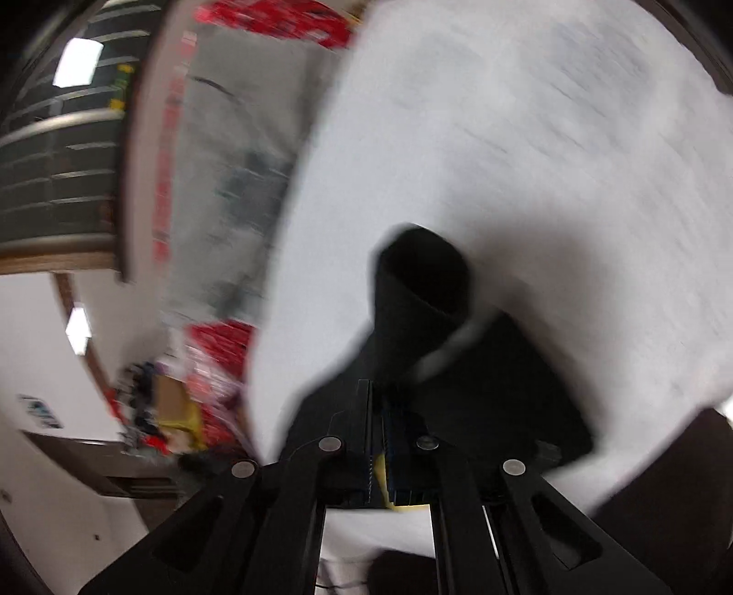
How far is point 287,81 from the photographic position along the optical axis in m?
0.308

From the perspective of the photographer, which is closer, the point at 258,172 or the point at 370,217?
the point at 370,217

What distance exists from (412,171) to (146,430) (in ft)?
4.383

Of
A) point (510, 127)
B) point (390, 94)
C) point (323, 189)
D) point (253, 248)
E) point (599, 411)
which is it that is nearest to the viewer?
point (599, 411)

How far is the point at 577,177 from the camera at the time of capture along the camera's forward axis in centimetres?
10.5

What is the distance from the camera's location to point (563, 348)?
0.394 ft

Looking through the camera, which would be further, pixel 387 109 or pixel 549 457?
pixel 387 109

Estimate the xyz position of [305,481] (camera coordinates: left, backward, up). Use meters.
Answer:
(0.017, -0.060, -0.042)

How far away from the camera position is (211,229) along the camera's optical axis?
439mm

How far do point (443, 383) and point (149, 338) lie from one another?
1.256 m

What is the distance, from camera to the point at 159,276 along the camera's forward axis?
793 mm

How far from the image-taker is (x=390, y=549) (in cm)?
25.4

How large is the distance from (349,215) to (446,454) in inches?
10.65

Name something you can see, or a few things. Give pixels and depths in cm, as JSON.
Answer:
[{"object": "black pants", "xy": [489, 389], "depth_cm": 15.0}]

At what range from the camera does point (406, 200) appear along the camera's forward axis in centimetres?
21.7

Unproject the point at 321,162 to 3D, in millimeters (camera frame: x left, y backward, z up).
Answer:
(77, -368, 225)

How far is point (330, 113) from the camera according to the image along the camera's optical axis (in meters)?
0.353

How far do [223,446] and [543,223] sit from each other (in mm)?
1225
